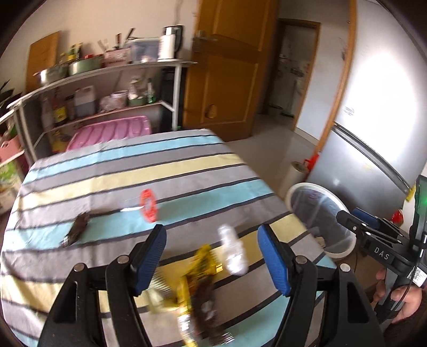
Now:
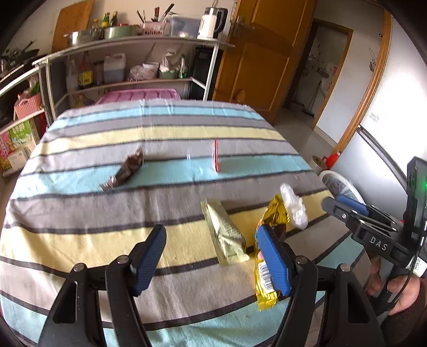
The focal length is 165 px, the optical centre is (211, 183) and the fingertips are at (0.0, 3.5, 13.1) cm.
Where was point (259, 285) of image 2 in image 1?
[182, 334]
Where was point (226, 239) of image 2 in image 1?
[154, 291]
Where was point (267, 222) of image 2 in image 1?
[192, 275]
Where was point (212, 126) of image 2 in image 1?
[159, 165]
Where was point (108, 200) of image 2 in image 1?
[67, 255]
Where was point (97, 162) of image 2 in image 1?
[57, 218]
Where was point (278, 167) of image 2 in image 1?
[225, 202]
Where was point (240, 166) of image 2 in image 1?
[180, 209]
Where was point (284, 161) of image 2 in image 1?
[235, 192]
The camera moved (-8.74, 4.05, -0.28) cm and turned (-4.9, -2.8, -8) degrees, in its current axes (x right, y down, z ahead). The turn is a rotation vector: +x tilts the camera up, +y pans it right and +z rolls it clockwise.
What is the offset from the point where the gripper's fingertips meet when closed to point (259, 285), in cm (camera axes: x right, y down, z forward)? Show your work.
Match in image 1: (182, 334)
Lens distortion: too large to triangulate
Depth ≈ 12.8 cm
Right of the camera ≈ 4.5 cm
Down from the camera ≈ 9.6 cm
From the fingertips = (right, down, depth) − fingertips = (4.5, 9.6, 12.8) − (0.0, 3.5, 13.1) = (4.5, 6.1, -0.3) cm
Is that point where the fingertips would close? no
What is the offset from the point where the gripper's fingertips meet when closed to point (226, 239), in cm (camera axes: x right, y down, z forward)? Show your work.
Match in image 1: (154, 291)
Lens distortion: too large to triangulate
Depth ≈ 16.2 cm
Right of the camera ≈ 1.6 cm
Down from the camera ≈ 5.7 cm
From the fingertips = (right, down, depth) − fingertips = (1.6, 5.7, 16.2) − (0.0, 3.5, 13.1) = (1.6, 2.2, 3.1) cm
Is that point where the fingertips would close? no
